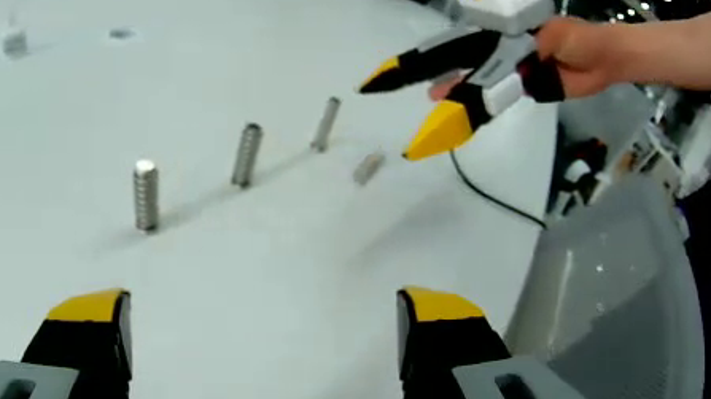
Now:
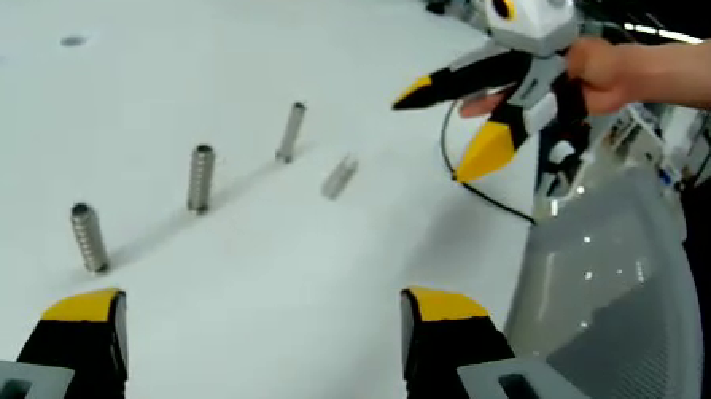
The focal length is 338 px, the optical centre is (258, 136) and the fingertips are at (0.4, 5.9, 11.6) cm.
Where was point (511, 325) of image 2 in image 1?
[515, 324]
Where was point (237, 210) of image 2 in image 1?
[276, 190]
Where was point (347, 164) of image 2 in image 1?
[376, 156]
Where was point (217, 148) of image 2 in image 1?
[264, 128]
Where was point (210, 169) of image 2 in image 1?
[257, 146]
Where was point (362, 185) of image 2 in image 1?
[388, 176]
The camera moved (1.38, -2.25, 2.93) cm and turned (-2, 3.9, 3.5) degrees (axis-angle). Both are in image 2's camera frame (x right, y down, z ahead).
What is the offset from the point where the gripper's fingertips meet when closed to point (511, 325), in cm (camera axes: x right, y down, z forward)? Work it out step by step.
Same point in image 1: (515, 324)
Lens distortion: too large to triangulate
Depth ≈ 19.9 cm
Right of the camera ≈ 22.1 cm
Down from the camera ≈ 16.5 cm
From the fingertips = (right, down, depth) − fingertips = (22.1, 16.5, 19.9) − (0.4, 5.9, 11.6) = (21.7, 10.6, 8.3) cm
Would closing now pinch that exact spot? no
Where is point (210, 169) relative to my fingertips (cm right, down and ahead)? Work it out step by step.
Same point in image 1: (257, 146)
Lens distortion: small
Corrected for the turn = (257, 146) rotated by (2, -3.9, -3.5) degrees = (234, 135)
Parallax in y = 135 − 169 = -34 px
Pixels from centre = 135 − 136 = -1 px
Depth = (focal length × move down − pixels from centre × move ahead) ÷ parallax = (338 × (-2.25) − (-1) × 2.93) ÷ (-34) = (-760.5 − (-2.93)) ÷ (-34) = -757.57 ÷ (-34) = 22.3 cm
Right of the camera = (x − centre x) × depth ÷ focal length = (210 − 258) × 22.3 ÷ 338 = -3.2 cm
Down from the camera = (y − centre y) × depth ÷ focal length = (169 − 136) × 22.3 ÷ 338 = 2.2 cm
From the fingertips = (right, down, depth) − fingertips = (-3.2, 2.2, 22.3) − (0.4, 5.9, 11.6) = (-3.6, -3.7, 10.7) cm
Would closing now pinch that exact spot? no
